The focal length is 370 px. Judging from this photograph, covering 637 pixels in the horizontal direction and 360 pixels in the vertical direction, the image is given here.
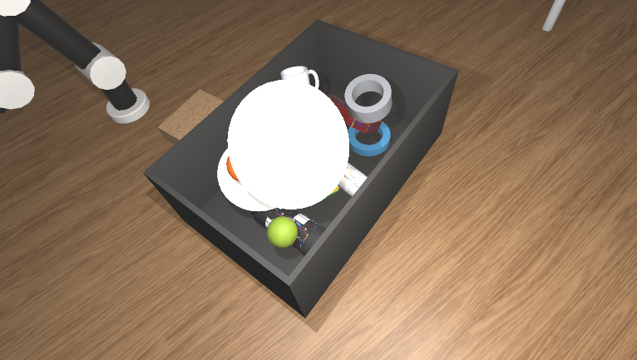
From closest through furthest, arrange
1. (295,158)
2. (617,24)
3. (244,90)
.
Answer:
(295,158) < (244,90) < (617,24)

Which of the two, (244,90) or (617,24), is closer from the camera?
(244,90)

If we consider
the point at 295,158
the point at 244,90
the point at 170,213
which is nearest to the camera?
the point at 295,158

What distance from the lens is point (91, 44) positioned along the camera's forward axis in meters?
0.976

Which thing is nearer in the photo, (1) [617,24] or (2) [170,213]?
(2) [170,213]

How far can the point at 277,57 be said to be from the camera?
921 mm

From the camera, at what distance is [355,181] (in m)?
0.764

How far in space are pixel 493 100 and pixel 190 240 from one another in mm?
909

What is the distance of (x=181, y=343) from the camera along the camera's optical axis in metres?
0.780

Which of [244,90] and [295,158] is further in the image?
[244,90]

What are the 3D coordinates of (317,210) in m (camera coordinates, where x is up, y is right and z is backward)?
(-0.076, -0.004, -0.922)

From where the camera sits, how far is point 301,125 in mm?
754

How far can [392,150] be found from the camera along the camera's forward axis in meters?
0.734

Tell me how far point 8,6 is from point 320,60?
2.439ft

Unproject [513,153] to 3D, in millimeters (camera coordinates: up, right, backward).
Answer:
(68, 497, -966)

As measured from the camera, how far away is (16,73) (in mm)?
876

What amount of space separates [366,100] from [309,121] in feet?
1.312

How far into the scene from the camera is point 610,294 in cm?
76.4

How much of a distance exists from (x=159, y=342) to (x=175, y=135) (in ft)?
1.760

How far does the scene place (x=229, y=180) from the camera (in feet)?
2.842

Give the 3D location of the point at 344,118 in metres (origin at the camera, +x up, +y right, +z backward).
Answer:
(0.157, 0.066, -0.948)

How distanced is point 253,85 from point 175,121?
1.017 feet

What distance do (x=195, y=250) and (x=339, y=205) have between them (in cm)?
36.7
